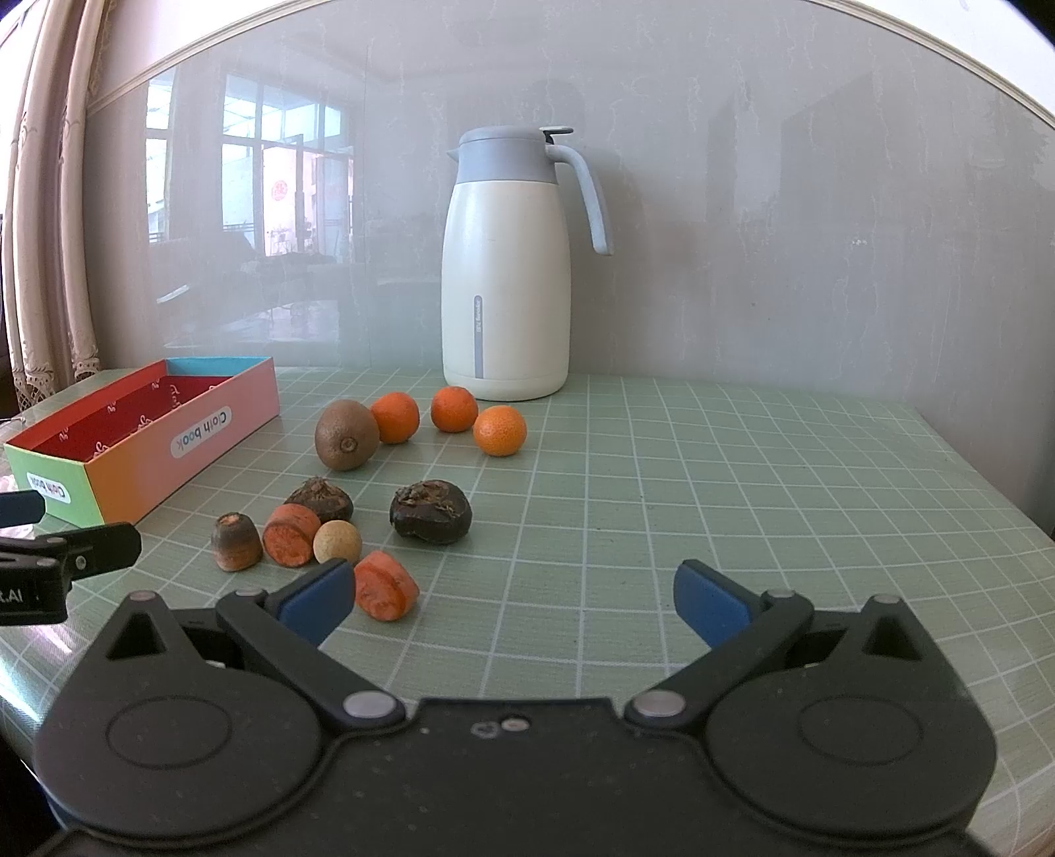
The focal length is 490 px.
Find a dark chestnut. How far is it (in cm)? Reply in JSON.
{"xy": [430, 510], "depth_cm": 26.0}
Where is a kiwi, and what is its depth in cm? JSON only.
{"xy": [346, 430], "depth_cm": 32.9}
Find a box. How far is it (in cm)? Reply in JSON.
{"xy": [107, 456], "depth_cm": 23.9}
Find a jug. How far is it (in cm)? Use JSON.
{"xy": [507, 260], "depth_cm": 42.5}
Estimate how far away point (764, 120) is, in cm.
42.4
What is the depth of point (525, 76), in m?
0.453
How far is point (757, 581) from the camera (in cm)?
23.6
